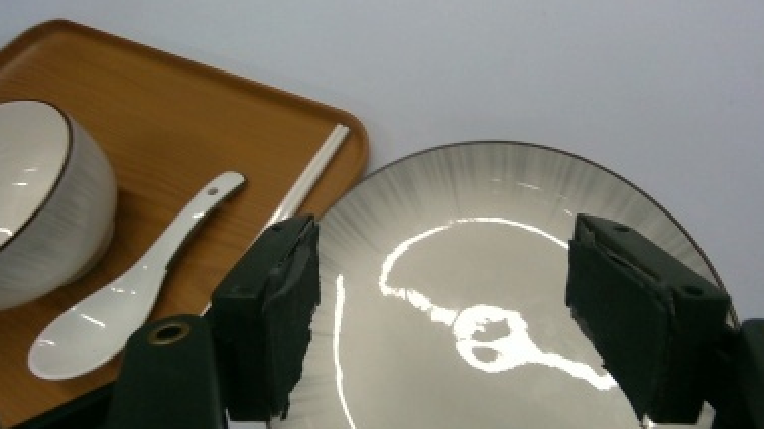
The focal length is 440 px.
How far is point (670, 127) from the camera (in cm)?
23.5
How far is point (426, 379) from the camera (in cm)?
19.3
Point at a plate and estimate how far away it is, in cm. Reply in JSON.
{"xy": [456, 375], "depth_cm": 19.2}
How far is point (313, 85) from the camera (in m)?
0.302
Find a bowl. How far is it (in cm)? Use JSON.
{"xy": [23, 160], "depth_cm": 25.5}
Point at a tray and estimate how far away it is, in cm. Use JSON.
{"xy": [186, 123], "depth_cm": 30.3}
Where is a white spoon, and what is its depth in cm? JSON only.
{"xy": [81, 339], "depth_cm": 21.2}
